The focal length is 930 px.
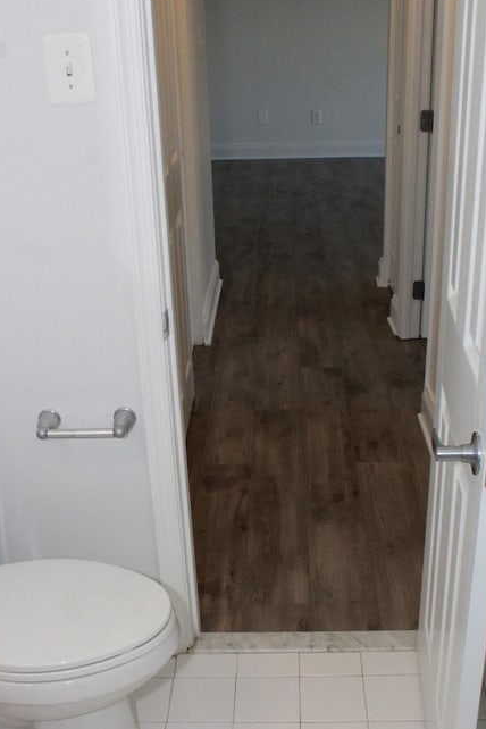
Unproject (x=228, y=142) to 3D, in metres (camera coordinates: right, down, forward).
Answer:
(-0.11, -1.77, 7.57)

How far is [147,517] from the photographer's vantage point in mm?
2061

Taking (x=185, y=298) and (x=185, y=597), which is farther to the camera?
(x=185, y=298)

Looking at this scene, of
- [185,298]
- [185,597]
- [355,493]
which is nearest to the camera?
[185,597]

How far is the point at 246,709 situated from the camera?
203 cm

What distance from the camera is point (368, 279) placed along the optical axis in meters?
4.76

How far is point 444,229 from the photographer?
2.96 m

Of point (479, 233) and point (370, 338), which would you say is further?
point (370, 338)

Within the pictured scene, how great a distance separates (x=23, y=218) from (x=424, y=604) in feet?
3.85

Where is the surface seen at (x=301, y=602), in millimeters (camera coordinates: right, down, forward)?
(152, 617, 2370)

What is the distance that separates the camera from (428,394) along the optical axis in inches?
125

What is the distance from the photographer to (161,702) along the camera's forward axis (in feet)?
6.76

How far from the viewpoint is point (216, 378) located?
3.73 meters

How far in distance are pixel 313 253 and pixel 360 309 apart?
95cm

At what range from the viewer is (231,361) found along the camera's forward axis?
388 centimetres

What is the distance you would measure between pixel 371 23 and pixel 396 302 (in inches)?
149

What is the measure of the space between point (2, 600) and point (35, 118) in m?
0.91

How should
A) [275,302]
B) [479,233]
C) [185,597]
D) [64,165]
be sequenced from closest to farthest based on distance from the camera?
1. [479,233]
2. [64,165]
3. [185,597]
4. [275,302]

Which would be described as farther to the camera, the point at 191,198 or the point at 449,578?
the point at 191,198

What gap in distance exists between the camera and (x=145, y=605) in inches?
69.0

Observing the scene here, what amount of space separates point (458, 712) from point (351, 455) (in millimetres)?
1611

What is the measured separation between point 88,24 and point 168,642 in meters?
1.13

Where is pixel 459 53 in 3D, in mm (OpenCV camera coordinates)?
(375, -536, 1646)
